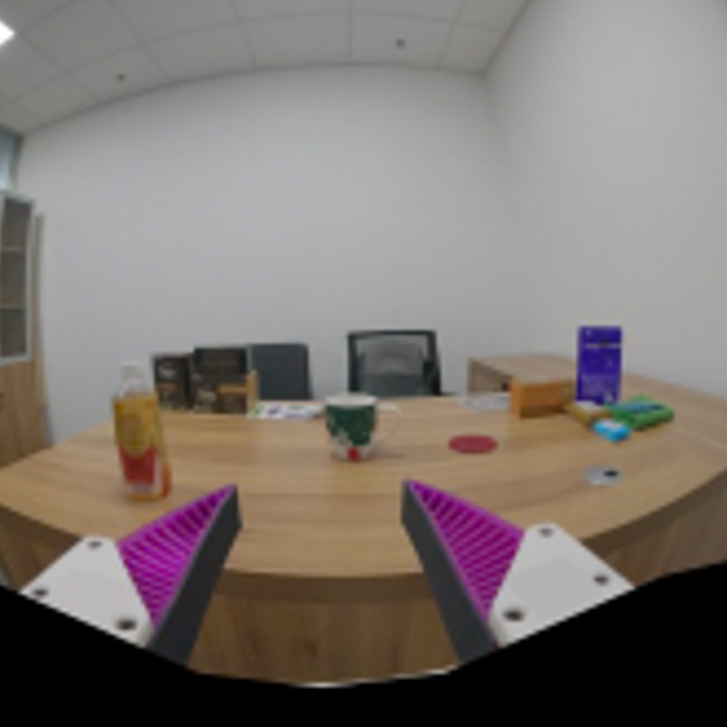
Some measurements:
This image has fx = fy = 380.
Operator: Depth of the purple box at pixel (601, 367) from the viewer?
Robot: 78.1 centimeters
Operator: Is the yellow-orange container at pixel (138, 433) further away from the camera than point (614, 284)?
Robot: no
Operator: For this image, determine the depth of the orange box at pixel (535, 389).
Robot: 78.8 centimeters
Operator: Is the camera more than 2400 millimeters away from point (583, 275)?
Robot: no
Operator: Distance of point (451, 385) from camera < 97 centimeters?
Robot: no
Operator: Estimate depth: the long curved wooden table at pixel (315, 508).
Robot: 43.9 centimeters
